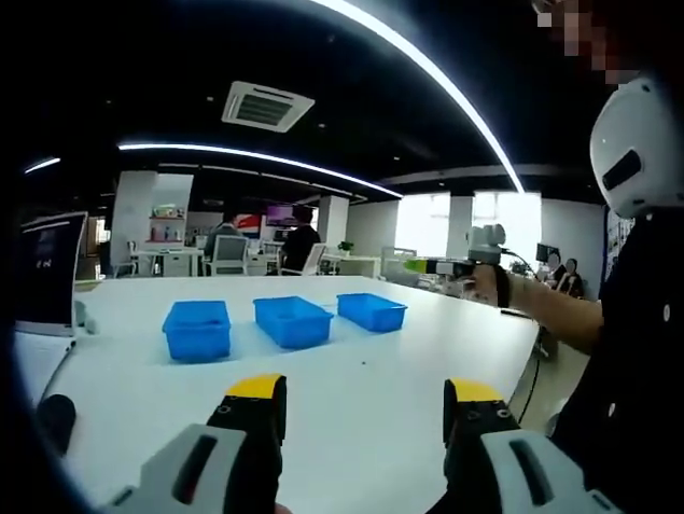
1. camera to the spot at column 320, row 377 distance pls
Somewhere near 11.3 inches.
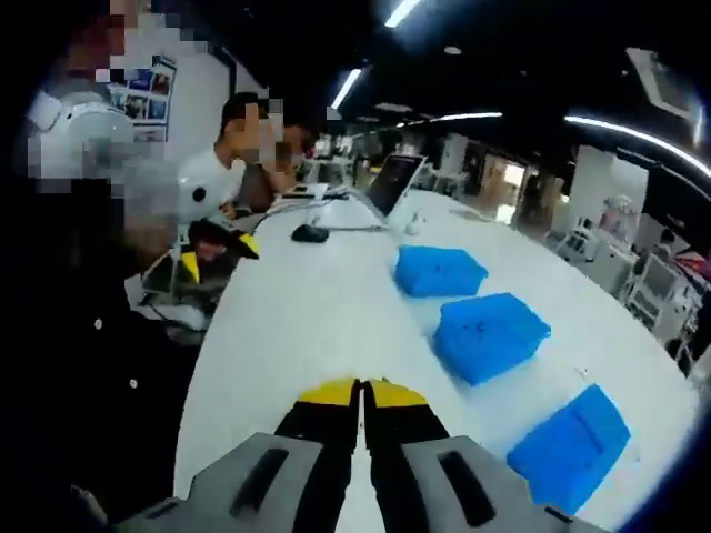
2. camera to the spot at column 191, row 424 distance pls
Somewhere near 6.3 inches.
